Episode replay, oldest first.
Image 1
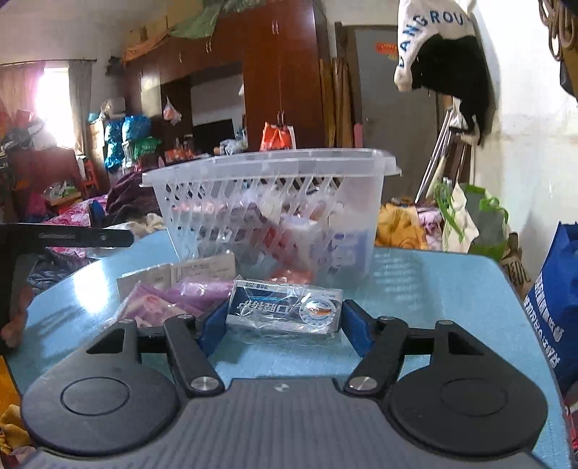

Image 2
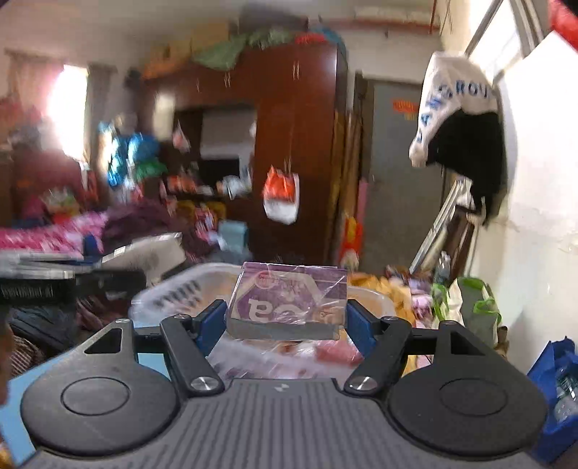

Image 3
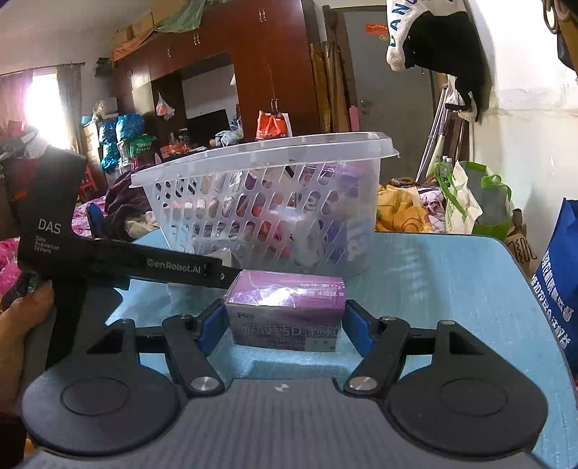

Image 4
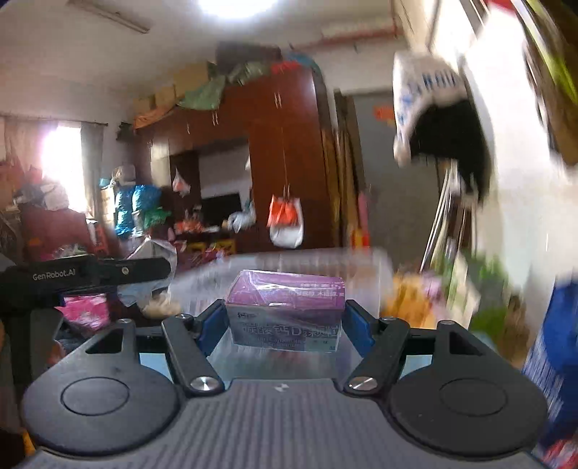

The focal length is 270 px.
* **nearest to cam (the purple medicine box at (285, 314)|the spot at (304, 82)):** purple medicine box at (285, 314)
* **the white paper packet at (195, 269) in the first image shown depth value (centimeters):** 25.1
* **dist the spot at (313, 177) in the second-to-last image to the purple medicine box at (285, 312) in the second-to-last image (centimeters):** 12.7
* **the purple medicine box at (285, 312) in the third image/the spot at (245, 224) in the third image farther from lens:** spot at (245, 224) in the third image
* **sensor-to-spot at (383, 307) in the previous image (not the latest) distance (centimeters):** 20.7
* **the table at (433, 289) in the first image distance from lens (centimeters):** 24.4
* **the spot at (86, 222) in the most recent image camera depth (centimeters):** 266.2
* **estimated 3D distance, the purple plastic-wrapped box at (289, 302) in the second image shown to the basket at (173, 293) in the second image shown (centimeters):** 25.2
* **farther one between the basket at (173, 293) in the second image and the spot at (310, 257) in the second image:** spot at (310, 257) in the second image
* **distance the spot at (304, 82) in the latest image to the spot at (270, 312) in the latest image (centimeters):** 273.4
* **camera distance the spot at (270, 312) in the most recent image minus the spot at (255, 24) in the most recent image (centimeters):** -225.5
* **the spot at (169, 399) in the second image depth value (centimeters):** 4.7
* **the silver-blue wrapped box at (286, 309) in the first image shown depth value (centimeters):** 12.2
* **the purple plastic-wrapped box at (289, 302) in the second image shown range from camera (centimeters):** 12.7
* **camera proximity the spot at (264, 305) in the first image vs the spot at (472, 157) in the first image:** spot at (264, 305) in the first image
